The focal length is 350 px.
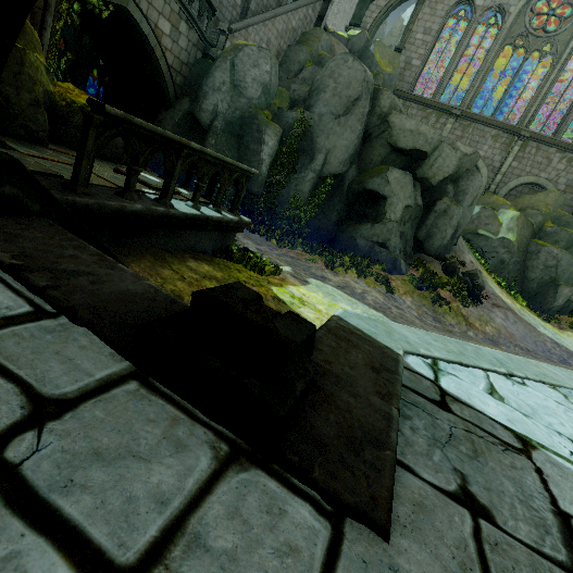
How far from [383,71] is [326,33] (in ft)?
20.3

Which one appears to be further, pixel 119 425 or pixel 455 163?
pixel 455 163

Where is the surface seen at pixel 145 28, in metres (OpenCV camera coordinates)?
(-4.87, -8.83, 11.87)

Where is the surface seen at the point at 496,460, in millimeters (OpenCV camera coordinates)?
(1226, 1024, 2100)

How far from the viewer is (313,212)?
16.9 metres

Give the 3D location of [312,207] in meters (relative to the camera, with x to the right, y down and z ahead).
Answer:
(1.21, -3.79, 16.88)

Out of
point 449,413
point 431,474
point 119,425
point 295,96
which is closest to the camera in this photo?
point 119,425

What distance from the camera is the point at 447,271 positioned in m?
17.8

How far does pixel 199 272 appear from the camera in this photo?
506cm

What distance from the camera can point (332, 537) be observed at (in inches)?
44.8

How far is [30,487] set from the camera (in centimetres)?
87

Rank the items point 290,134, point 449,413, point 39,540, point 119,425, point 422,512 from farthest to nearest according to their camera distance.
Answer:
point 290,134 > point 449,413 > point 422,512 > point 119,425 > point 39,540

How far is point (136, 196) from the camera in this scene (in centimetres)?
433

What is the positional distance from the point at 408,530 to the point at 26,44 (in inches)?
297

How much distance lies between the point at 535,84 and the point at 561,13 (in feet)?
39.9

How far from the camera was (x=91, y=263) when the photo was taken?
7.02 feet

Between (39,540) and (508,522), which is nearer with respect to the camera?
(39,540)

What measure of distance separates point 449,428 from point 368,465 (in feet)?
3.34

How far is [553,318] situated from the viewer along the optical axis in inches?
900

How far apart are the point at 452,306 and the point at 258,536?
16.6 meters

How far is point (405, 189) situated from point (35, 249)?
644 inches

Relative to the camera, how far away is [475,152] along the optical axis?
18282mm
